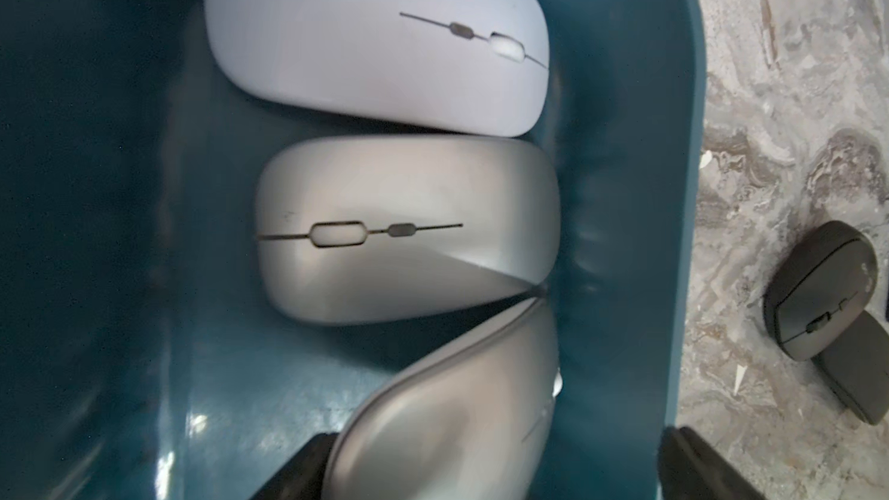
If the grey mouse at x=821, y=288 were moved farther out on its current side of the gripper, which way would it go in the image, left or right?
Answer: right
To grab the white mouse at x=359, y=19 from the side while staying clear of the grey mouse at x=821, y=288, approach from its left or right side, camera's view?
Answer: left
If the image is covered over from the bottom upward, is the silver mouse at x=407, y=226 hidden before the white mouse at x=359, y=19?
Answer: yes
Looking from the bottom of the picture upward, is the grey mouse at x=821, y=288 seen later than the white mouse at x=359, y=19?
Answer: no
